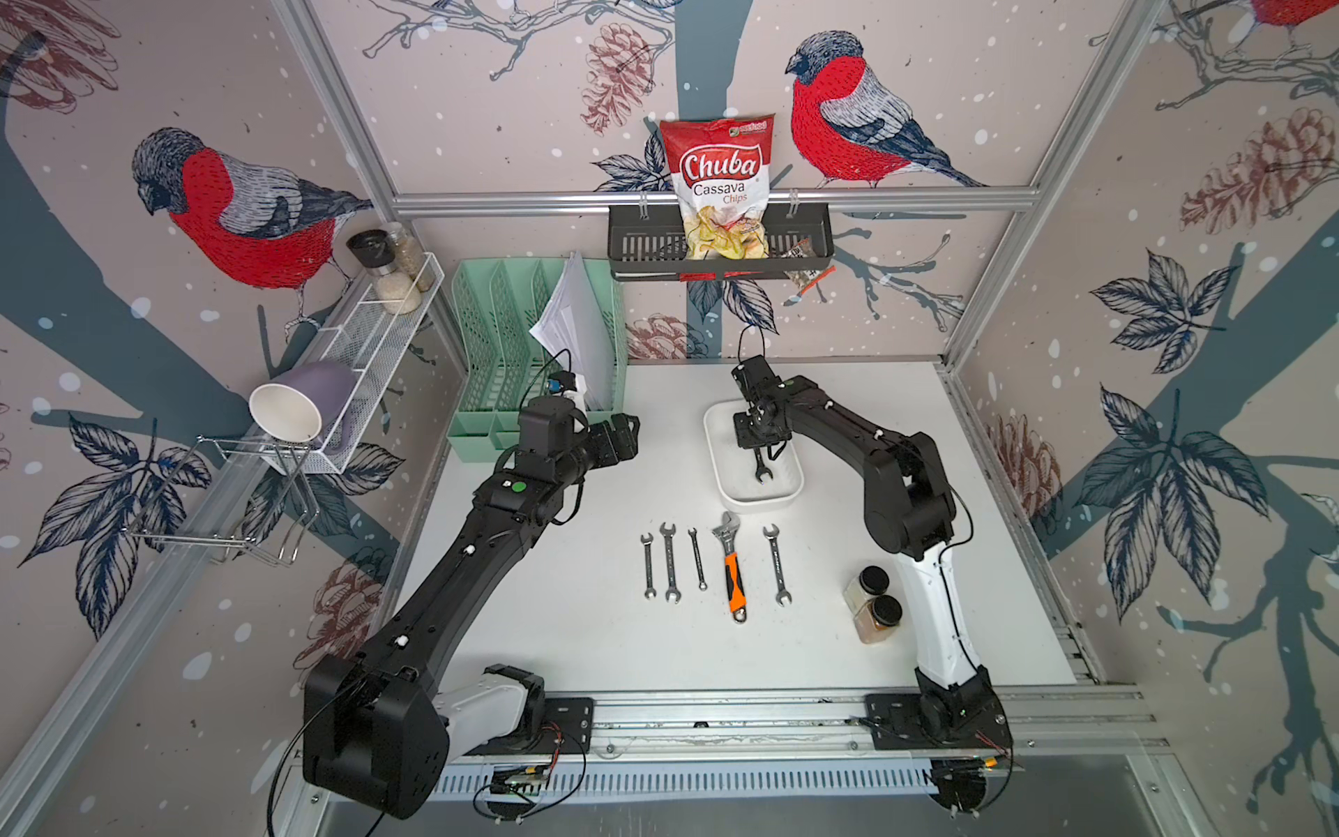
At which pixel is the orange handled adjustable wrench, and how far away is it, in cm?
(738, 606), 85.7 cm
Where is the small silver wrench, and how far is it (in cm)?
(650, 593), 87.5 cm
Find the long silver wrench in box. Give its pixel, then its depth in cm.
(783, 594), 87.3 cm
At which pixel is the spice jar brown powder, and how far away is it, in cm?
(876, 619), 75.5 cm
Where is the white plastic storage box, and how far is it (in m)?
(736, 473), 1.020 m
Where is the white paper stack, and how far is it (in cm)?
(575, 323), 95.2 cm
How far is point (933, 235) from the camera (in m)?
1.055
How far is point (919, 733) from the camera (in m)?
0.732
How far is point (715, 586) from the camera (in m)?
0.885
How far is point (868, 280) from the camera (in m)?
1.144
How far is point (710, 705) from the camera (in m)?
0.779
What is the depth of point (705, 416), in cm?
105.0
